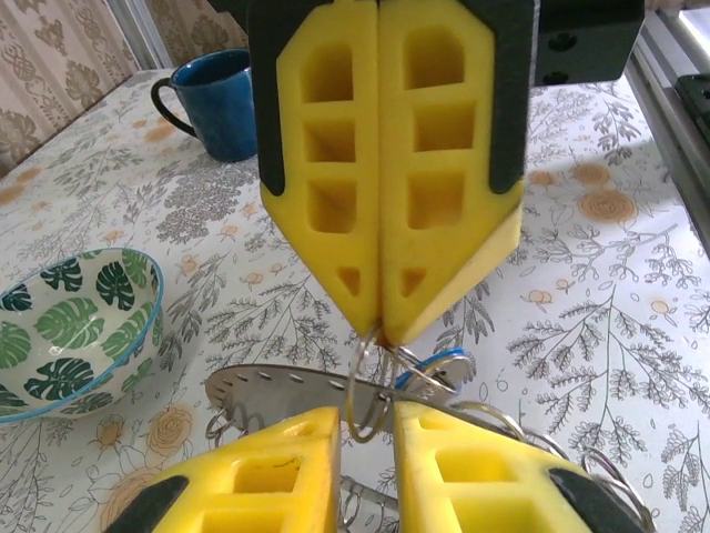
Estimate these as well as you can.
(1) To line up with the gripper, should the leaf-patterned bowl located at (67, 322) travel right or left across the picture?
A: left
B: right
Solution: B
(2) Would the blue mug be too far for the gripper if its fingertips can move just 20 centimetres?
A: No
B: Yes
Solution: B
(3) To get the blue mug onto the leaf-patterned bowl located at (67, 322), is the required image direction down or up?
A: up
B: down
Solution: B
